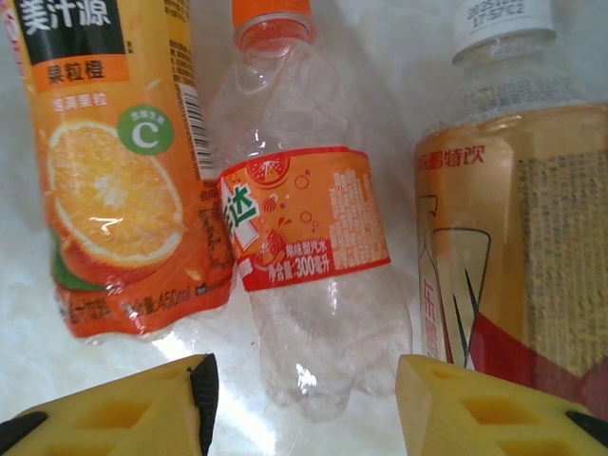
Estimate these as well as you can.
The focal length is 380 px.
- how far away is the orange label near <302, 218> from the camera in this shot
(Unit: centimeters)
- 11.4 centimeters
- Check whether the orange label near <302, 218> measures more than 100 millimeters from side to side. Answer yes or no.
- no
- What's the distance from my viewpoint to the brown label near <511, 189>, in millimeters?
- 108 millimeters
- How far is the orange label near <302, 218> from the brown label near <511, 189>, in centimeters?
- 6.2 centimeters
